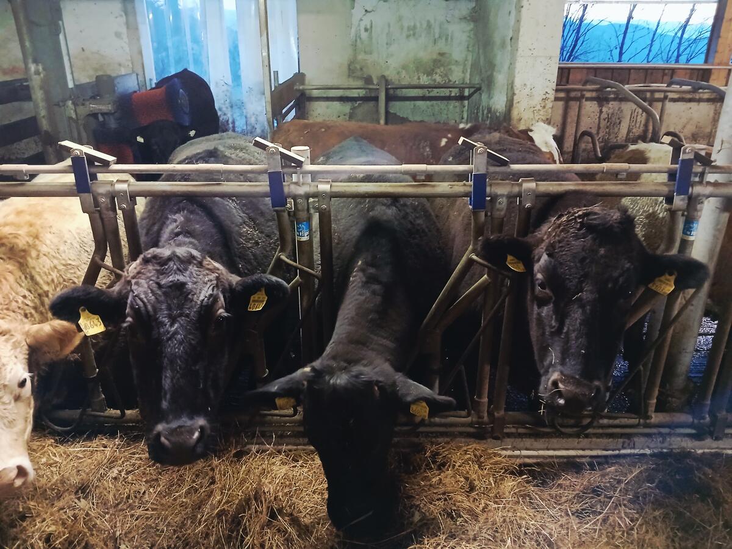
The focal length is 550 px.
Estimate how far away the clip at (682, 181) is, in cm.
185.3
